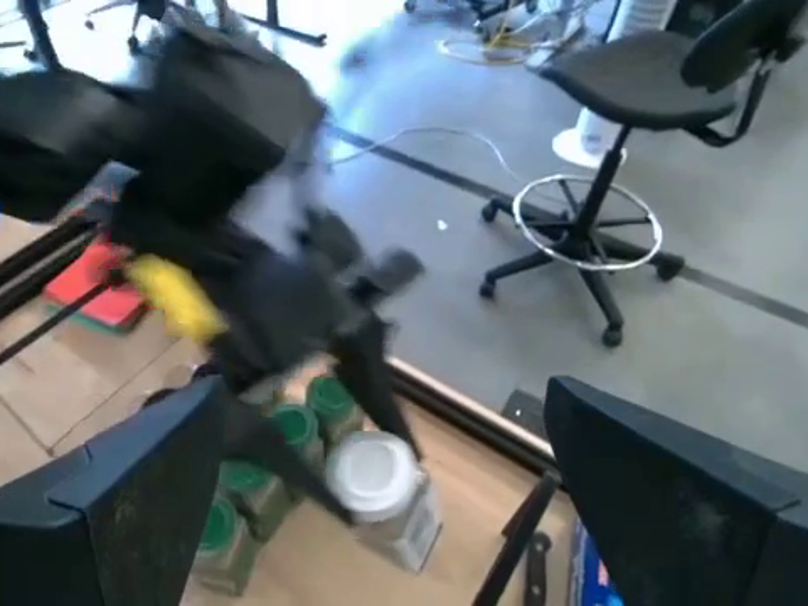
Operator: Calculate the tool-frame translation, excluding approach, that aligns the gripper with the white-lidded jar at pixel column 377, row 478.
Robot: Move the gripper 0.9 centimetres to the right and 12.1 centimetres down.
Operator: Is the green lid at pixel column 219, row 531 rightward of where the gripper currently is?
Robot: no
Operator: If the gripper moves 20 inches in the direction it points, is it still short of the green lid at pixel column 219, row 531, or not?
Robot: no
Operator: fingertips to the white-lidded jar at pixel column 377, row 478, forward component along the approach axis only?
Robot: 12.7 centimetres ahead.
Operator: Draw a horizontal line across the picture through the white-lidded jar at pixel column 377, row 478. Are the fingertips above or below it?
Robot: In the picture, the fingertips are above the white-lidded jar at pixel column 377, row 478.
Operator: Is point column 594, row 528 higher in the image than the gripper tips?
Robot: No.
